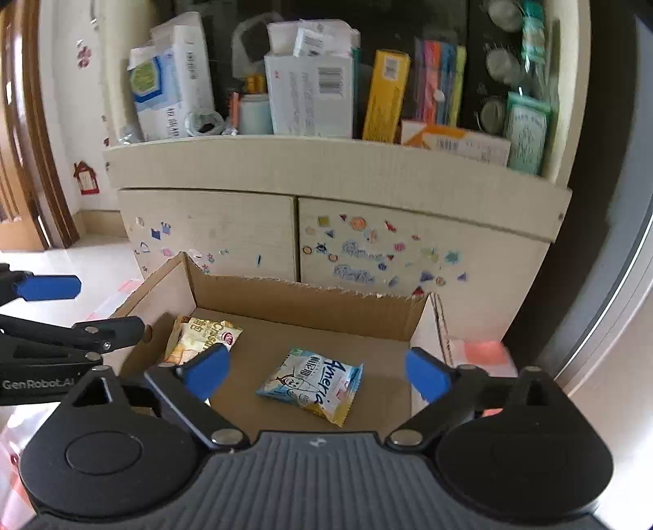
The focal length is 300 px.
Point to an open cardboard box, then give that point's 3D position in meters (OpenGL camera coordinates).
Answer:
(310, 298), at (-0.006, -0.021, -0.322)

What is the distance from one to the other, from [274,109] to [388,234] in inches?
6.33

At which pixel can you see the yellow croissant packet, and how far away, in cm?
(202, 336), 26.5 cm

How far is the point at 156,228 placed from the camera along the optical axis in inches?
14.05

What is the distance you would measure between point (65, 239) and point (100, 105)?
0.639m

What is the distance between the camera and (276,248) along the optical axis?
1.076 feet

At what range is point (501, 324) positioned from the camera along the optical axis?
313mm

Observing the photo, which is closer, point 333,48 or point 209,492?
point 209,492

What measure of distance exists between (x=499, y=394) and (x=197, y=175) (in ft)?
1.057

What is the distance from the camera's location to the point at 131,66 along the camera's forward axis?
250 mm

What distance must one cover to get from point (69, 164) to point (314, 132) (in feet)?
4.310

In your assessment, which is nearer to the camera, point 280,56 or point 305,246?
point 280,56

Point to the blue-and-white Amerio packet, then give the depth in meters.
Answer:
(312, 381), 0.255 meters

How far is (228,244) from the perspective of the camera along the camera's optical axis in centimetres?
34.1

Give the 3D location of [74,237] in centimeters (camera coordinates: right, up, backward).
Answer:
(-112.0, 19.1, -106.5)

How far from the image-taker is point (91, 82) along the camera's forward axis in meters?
0.686

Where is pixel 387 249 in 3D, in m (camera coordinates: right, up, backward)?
(0.071, 0.029, -0.296)

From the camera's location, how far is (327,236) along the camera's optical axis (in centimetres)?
30.4

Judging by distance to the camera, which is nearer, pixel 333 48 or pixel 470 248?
pixel 333 48

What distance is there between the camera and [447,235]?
270 mm
